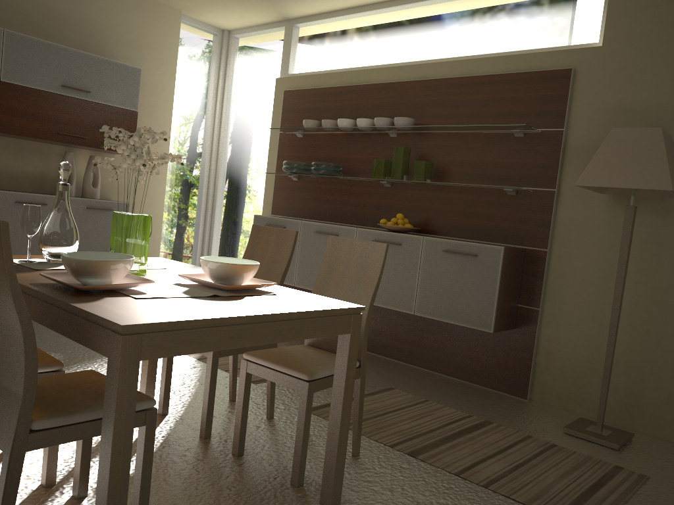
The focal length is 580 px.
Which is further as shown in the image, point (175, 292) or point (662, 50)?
point (662, 50)

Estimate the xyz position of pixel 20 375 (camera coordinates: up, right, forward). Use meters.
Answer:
(-0.33, -0.85, 1.57)

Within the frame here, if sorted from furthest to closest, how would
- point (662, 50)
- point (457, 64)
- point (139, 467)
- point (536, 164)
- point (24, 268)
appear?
point (457, 64)
point (536, 164)
point (662, 50)
point (24, 268)
point (139, 467)

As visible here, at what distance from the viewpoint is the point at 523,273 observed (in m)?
4.04

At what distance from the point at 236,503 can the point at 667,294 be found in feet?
9.10

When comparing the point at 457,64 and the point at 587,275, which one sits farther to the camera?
the point at 457,64

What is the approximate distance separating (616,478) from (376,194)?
2786 mm

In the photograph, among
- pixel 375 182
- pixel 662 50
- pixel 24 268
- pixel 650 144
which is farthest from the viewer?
pixel 375 182

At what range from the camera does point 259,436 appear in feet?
9.42

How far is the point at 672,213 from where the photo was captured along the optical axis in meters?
3.49

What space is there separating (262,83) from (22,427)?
5.04 metres

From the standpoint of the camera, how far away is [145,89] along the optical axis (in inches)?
226

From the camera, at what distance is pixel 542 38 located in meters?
4.15

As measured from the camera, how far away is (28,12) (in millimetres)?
4858

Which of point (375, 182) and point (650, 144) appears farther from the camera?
point (375, 182)

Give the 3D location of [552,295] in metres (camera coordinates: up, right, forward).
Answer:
(-0.29, 1.46, 3.94)

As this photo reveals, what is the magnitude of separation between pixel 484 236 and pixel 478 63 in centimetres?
130

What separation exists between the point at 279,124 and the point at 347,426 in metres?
4.03

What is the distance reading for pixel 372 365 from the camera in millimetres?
4498

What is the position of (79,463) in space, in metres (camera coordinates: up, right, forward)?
(-0.76, -0.93, 2.10)

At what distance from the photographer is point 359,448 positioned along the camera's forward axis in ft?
9.06

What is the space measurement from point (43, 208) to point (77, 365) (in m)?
1.75

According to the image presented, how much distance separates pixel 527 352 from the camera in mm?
4006
